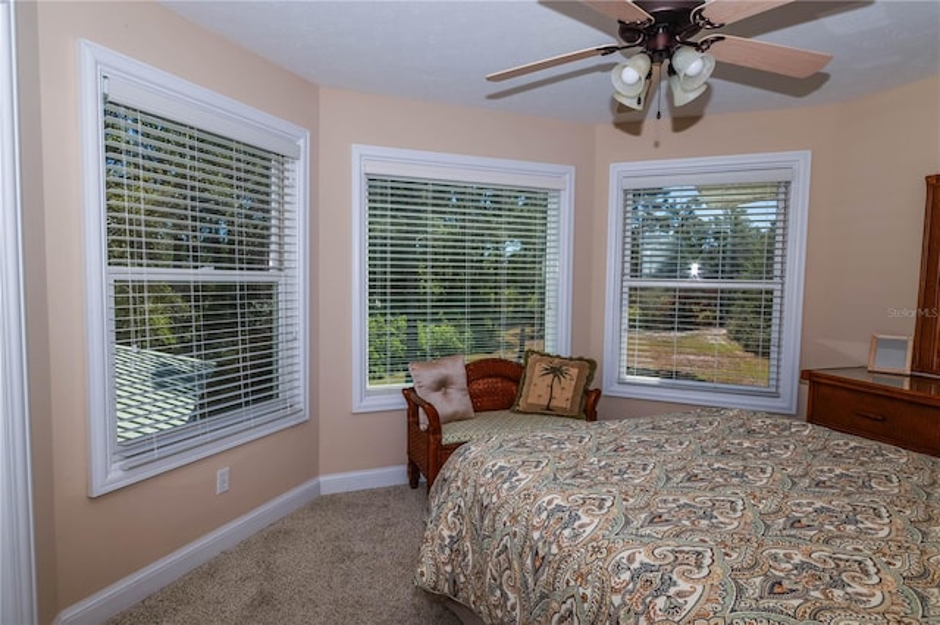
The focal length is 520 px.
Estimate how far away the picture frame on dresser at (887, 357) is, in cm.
298.0
